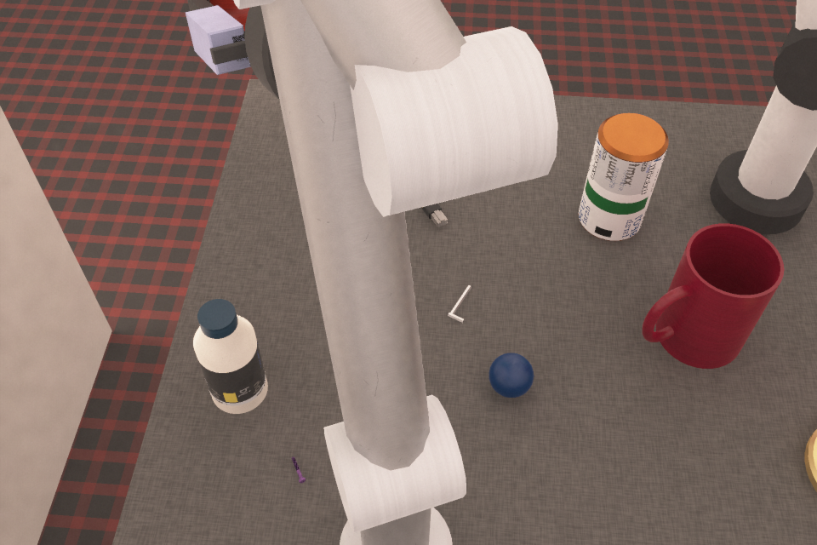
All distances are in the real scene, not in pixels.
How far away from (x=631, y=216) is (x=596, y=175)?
0.192 ft

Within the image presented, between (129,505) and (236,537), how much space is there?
0.095 m

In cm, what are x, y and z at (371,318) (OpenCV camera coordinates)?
(-1.9, 2.4, 42.8)

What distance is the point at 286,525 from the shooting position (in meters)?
0.685

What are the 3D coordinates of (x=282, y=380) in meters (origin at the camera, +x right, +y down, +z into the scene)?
(-0.115, 0.098, 0.768)

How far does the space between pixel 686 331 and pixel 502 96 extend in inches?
19.08

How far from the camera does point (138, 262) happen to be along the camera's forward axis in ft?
5.342

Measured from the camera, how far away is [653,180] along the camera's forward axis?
2.643ft

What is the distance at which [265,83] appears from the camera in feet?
1.526

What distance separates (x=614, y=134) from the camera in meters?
0.791

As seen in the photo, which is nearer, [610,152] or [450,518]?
[450,518]

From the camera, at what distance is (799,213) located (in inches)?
33.67

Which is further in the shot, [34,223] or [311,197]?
[34,223]

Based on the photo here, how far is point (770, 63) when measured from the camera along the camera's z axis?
2.002 m

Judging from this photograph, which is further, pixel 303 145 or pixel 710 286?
pixel 710 286

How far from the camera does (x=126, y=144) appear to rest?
5.997 feet

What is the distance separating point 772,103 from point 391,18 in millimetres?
590
